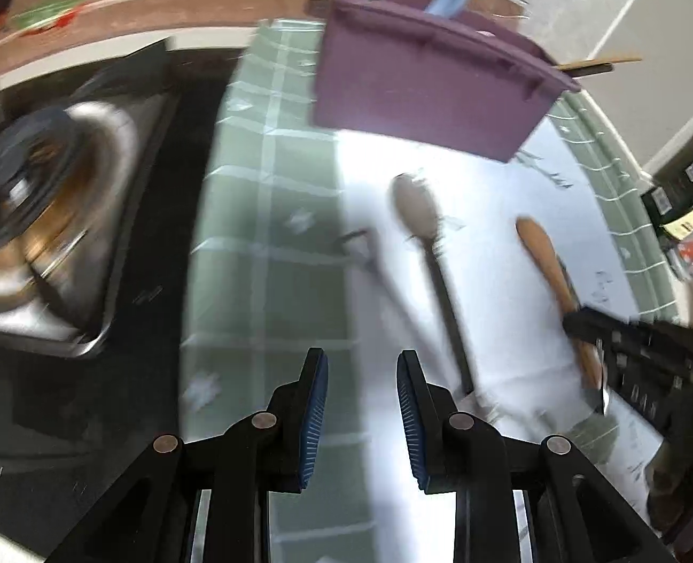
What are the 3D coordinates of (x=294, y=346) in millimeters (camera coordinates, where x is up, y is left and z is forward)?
(-31, 25, 155)

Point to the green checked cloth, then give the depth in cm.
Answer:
(263,231), 17.3 cm

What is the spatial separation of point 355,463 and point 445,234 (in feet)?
0.491

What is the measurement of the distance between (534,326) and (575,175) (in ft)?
0.734

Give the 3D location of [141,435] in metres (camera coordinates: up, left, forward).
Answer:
(-0.070, 0.093, 0.116)

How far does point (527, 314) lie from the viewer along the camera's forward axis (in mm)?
198

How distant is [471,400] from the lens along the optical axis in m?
0.163

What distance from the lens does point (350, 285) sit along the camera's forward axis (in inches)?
6.99

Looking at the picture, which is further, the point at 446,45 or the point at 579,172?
the point at 579,172

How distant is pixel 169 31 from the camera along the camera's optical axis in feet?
0.836

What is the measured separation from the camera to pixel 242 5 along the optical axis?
255 mm

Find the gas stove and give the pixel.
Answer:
[38,209]

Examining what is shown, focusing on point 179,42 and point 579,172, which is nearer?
point 179,42

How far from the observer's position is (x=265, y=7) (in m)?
0.263

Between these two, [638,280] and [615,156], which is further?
[615,156]

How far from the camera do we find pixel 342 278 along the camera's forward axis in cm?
17.8

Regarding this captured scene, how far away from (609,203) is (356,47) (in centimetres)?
34.0

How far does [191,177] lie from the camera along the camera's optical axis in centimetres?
17.6

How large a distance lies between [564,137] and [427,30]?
11.91 inches
